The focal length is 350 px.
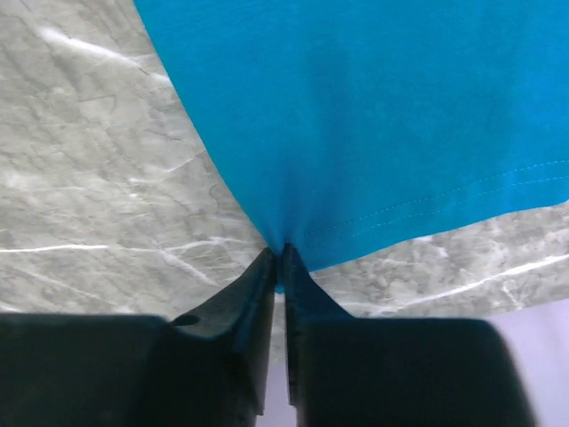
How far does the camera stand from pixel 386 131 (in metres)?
0.116

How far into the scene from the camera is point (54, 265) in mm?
144

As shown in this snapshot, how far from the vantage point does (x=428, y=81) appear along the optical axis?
10.6 cm

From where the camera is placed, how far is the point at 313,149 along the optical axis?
0.118m

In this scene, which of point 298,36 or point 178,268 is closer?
point 298,36

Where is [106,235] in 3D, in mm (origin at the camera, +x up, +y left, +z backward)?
(-9, 73, -136)

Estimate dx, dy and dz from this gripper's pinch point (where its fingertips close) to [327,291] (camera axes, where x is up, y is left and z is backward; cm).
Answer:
(-2.0, -2.3, -2.1)

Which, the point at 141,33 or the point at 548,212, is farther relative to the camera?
the point at 548,212

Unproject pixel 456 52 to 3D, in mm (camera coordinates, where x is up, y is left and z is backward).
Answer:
(47, -48, -102)

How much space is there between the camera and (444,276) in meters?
0.171

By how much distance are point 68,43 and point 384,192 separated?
109mm

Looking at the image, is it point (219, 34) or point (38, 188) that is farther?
point (38, 188)

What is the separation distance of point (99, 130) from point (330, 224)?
0.087 metres

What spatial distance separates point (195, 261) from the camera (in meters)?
0.150

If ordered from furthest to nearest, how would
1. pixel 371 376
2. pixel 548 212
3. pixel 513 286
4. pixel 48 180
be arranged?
pixel 513 286
pixel 548 212
pixel 48 180
pixel 371 376

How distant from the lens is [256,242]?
14.5 centimetres

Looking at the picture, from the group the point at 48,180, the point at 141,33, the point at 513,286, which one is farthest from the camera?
the point at 513,286

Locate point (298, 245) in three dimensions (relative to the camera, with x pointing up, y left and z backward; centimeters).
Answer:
(-1.4, -0.3, -14.4)

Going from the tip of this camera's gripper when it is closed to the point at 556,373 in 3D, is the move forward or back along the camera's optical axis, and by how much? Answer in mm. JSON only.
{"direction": "forward", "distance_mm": 41}

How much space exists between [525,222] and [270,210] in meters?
0.114

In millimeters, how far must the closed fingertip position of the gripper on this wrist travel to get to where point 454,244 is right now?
79

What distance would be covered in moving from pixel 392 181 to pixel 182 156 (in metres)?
0.075

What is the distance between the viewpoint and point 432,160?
12.4cm

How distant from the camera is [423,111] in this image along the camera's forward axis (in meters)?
0.112

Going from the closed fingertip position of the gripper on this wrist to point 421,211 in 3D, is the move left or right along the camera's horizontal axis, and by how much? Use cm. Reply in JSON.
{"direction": "right", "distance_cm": 5.7}

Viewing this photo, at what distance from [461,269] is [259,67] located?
0.439 ft

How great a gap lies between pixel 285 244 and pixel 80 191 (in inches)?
3.06
